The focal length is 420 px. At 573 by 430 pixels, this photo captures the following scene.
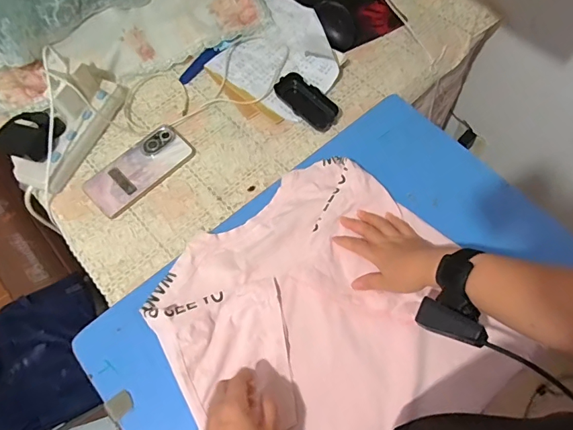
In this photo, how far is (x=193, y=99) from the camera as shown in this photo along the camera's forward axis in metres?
0.746

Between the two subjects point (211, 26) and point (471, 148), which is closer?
point (211, 26)

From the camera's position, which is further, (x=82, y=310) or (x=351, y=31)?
(x=82, y=310)

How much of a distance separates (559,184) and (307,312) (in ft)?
2.428

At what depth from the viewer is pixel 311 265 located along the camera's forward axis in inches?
22.30

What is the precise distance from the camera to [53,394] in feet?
2.730

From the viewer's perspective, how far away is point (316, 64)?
2.429ft

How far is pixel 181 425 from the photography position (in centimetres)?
51.7

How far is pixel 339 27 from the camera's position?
76.7cm

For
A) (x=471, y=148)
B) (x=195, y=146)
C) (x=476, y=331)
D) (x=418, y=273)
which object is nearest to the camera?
(x=476, y=331)

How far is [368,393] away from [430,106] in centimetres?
59.7

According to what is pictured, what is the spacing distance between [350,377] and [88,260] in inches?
16.05

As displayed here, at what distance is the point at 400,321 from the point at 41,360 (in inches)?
27.84

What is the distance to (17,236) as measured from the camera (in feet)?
3.423

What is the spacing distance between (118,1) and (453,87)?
2.200 ft

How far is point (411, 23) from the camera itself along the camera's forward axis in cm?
79.7

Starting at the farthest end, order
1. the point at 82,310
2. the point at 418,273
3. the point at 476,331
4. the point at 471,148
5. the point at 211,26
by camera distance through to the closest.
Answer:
the point at 471,148 > the point at 82,310 > the point at 211,26 > the point at 418,273 > the point at 476,331

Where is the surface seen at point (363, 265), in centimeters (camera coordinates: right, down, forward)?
(10.4, 6.8, 56.7)

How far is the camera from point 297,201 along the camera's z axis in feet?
2.036

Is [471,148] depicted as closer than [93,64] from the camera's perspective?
No

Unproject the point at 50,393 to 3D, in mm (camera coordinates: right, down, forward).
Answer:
(-448, 339, 829)

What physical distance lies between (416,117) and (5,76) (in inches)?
27.02

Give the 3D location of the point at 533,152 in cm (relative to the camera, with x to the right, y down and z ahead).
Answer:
(56.2, -14.3, 93.6)
